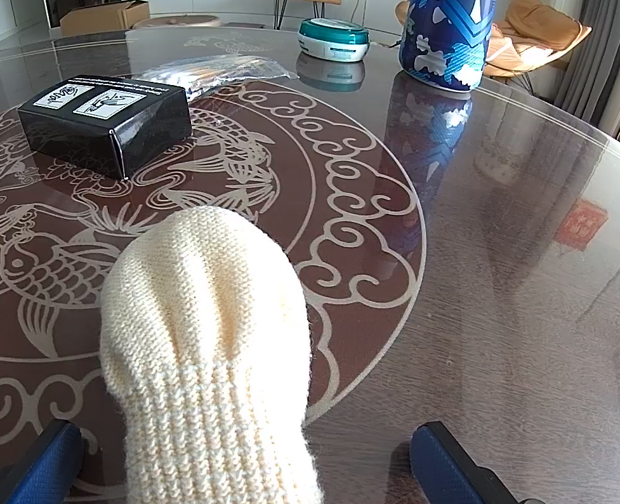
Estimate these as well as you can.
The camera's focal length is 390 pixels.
> How far apart are the spot at [438, 198] and the small teal tin @ [332, 38] in real space, point to point (centimeters)? Number only.
22.9
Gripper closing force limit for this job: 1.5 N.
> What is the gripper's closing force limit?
1.5 N
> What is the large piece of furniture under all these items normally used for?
It is a table, used for eating at or putting things on.
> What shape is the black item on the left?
It is a rectangular box.
> What's the z-distance of the spot at [183, 117] from the camera (centimeters)? Number only.
21.1
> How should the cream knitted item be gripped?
Gently, without snagging the knit.
> I'd like the distance from the camera to the spot @ [211, 384]. In centimeters, please. Number only.
8.0
